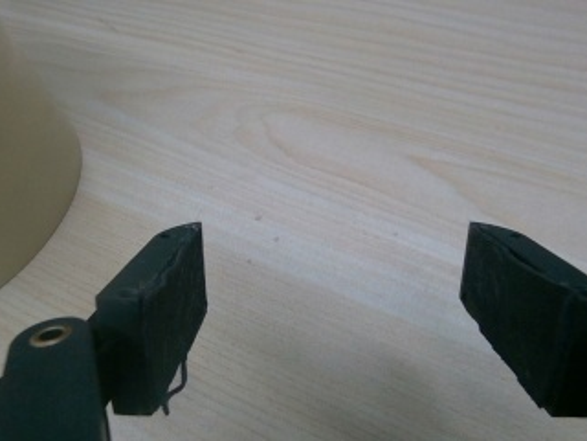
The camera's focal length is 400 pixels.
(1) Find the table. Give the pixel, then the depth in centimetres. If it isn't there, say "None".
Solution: (422, 118), 18.2 cm
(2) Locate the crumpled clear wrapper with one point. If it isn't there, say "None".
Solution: None
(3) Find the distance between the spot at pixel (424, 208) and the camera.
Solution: About 15.6 cm
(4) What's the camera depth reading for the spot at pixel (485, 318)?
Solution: About 8.8 cm
